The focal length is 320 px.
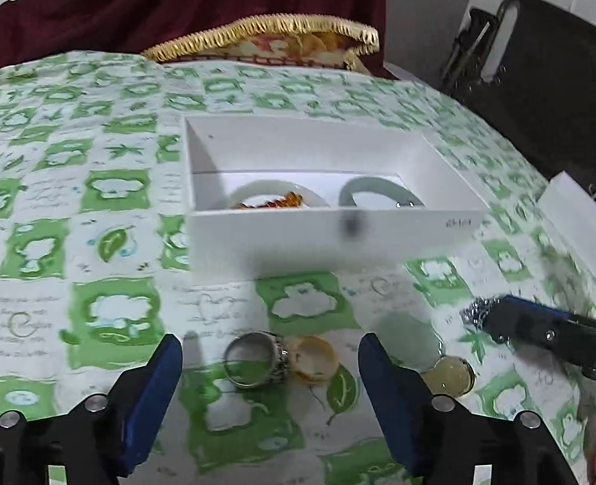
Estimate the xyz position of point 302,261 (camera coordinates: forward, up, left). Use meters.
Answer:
(0.162, -0.010, -0.002)

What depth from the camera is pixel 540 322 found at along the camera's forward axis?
5.13 inches

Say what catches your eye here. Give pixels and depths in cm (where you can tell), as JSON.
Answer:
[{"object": "silver ring", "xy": [255, 367]}, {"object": "black chair", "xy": [559, 94]}, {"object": "white open box", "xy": [323, 236], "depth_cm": 15.3}, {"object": "pale round stone", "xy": [407, 336], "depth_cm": 15.7}, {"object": "yellowish stone", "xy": [448, 375], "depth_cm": 14.0}, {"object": "white lid", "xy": [590, 225]}]

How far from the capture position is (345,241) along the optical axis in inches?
6.33

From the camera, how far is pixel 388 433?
7.6 centimetres

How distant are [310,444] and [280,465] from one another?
0.015 metres

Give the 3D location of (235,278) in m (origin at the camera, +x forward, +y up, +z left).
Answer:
(0.155, -0.018, 0.031)

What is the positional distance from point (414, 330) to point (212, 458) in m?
0.119

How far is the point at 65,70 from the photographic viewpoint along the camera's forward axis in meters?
0.292

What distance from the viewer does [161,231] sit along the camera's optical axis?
0.541ft

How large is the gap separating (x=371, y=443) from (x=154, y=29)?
1.608 feet

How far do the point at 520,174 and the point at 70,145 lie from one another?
54.5 cm

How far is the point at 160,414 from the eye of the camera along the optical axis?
0.256ft

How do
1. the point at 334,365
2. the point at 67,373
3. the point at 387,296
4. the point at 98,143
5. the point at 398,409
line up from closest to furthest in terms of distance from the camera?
1. the point at 398,409
2. the point at 67,373
3. the point at 334,365
4. the point at 387,296
5. the point at 98,143

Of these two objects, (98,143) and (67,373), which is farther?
(98,143)

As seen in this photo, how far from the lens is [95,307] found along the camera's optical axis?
122 mm

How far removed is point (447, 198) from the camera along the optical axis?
22.3 cm

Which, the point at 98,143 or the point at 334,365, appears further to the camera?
the point at 98,143
